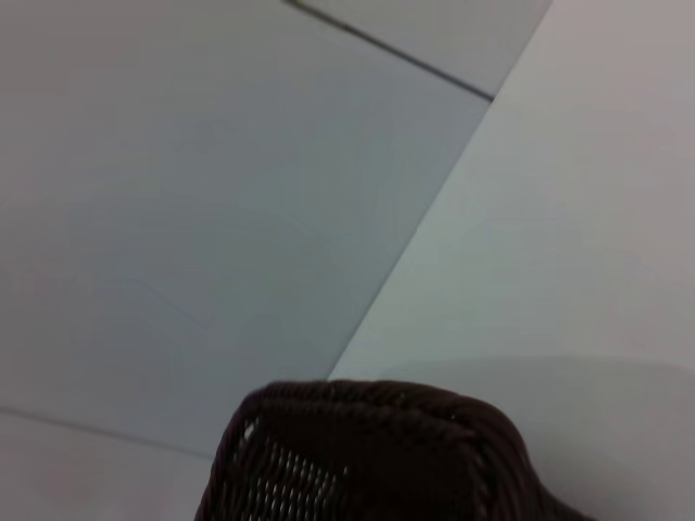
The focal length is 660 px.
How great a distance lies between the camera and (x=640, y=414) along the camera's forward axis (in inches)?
11.37

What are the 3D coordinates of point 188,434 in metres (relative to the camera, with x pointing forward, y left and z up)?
(0.579, 0.146, -0.151)

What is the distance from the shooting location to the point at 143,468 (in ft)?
1.94

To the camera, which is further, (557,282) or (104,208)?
(104,208)

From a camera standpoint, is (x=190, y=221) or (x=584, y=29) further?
(x=190, y=221)

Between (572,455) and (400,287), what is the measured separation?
0.686 ft

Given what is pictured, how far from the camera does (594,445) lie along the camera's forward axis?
0.995 ft

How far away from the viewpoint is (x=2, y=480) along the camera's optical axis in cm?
57.7

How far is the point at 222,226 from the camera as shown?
47.9 centimetres

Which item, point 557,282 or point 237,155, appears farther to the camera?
point 237,155

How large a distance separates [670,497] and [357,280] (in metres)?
0.29

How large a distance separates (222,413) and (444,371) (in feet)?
0.78

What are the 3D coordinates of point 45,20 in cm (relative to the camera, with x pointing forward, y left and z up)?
(40.1, 18.7, 14.7)

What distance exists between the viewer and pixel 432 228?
47.7cm

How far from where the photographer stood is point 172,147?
44.6 cm

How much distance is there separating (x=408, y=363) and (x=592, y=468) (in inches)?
6.87

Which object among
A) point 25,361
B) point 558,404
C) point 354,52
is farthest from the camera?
point 25,361

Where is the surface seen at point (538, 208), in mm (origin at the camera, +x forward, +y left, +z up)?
(383, -106, 31)

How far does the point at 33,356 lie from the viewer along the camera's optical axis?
52.0cm

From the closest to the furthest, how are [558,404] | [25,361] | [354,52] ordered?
[558,404], [354,52], [25,361]

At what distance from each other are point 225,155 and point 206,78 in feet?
0.17

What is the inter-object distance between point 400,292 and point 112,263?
213mm

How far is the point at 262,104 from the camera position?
438 mm
